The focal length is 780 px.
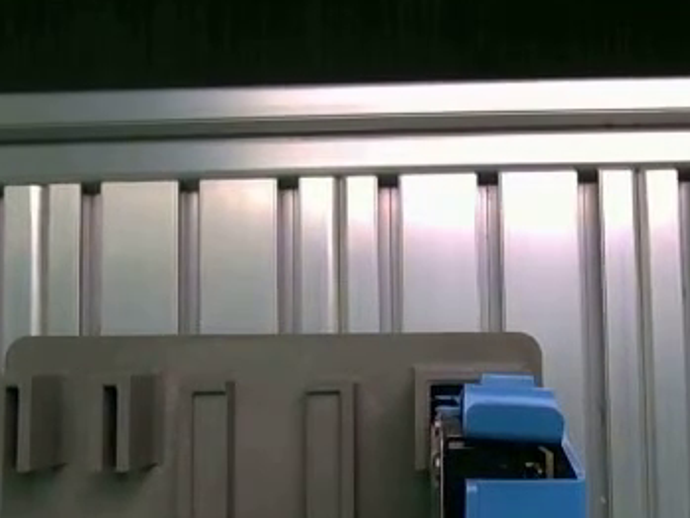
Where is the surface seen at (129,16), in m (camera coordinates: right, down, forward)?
(-0.301, -0.341, 1.188)

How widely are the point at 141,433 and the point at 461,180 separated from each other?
0.154 metres

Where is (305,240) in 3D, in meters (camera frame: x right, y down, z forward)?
(-0.015, -0.007, 0.314)

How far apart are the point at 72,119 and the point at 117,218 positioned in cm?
4.4

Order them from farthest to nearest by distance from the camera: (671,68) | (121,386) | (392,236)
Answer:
1. (671,68)
2. (392,236)
3. (121,386)

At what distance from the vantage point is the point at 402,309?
306 millimetres

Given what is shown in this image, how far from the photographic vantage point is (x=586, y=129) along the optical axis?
0.307m

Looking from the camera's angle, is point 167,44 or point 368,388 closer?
point 368,388

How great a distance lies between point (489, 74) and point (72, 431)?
931 millimetres

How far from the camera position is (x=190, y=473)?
0.291m

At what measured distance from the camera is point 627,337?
0.294 m

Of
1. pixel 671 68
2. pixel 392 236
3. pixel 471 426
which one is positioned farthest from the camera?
pixel 671 68

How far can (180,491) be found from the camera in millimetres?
290

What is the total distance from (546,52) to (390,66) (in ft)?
0.729

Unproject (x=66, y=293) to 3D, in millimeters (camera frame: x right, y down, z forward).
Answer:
(-108, 14, 322)

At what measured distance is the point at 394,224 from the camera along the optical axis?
1.027 feet

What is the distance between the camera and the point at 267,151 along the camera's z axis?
32.0cm

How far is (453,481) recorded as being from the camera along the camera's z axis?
0.128m

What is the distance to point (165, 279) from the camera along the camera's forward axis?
31.8cm

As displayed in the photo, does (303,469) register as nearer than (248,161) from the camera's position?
Yes

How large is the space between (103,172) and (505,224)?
0.525 feet

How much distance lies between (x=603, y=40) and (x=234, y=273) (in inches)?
37.19

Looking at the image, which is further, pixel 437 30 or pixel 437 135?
pixel 437 30
